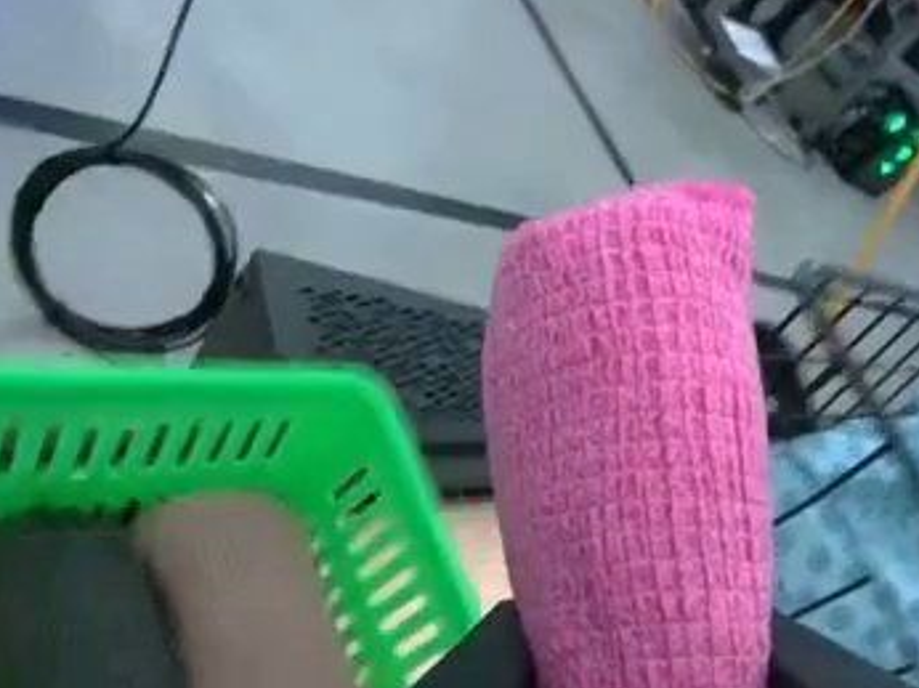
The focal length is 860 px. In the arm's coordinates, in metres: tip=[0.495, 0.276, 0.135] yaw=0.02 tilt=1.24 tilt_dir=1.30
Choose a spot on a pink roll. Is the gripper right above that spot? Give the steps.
Pink roll: pixel (630, 492)
Where the gripper would land: (631, 624)
Error right in the image ≈ -0.020 m
Error up in the image ≈ -0.005 m (measured parallel to the ground, though from here the point appears above the landing spot)
Image right, in the arm's axes = (cos(yaw), sin(yaw)) = (cos(0.02), sin(0.02)) = (1.000, 0.020)
Image up, in the arm's axes = (-sin(yaw), cos(yaw)) = (-0.020, 1.000)
Move = error right · image right + error up · image up = -0.020 · (1.000, 0.020) + (-0.005) · (-0.020, 1.000) = (-0.020, -0.005) m
New position = tip + move = (0.495, 0.276) + (-0.020, -0.005) = (0.475, 0.271) m
Length of the move = √((-0.020)² + (-0.005)²) = 0.021 m
Lined up (within 0.02 m)? 0.021 ≥ 0.02, so no
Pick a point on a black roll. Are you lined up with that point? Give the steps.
Black roll: pixel (30, 681)
Where the gripper would land: (631, 624)
Error right in the image ≈ -0.053 m
Error up in the image ≈ 0.015 m (measured parallel to the ground, though from here the point appears below the landing spot)
Image right, in the arm's axes = (cos(yaw), sin(yaw)) = (cos(0.02), sin(0.02)) = (1.000, 0.020)
Image up, in the arm's axes = (-sin(yaw), cos(yaw)) = (-0.020, 1.000)
Move = error right · image right + error up · image up = -0.053 · (1.000, 0.020) + 0.015 · (-0.020, 1.000) = (-0.053, 0.014) m
New position = tip + move = (0.495, 0.276) + (-0.053, 0.014) = (0.442, 0.290) m
Length of the move = √((-0.053)² + 0.014²) = 0.055 m
Lined up (within 0.02 m)? 0.055 ≥ 0.02, so no
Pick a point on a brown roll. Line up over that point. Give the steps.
Brown roll: pixel (269, 625)
Where the gripper would land: (631, 624)
Error right in the image ≈ -0.014 m
Error up in the image ≈ 0.042 m
Image right, in the arm's axes = (cos(yaw), sin(yaw)) = (cos(0.02), sin(0.02)) = (1.000, 0.020)
Image up, in the arm's axes = (-sin(yaw), cos(yaw)) = (-0.020, 1.000)
Move = error right · image right + error up · image up = -0.014 · (1.000, 0.020) + 0.042 · (-0.020, 1.000) = (-0.015, 0.042) m
New position = tip + move = (0.495, 0.276) + (-0.015, 0.042) = (0.480, 0.318) m
Length of the move = √((-0.015)² + 0.042²) = 0.045 m
Lined up already (within 0.02 m)? 0.045 ≥ 0.02, so no
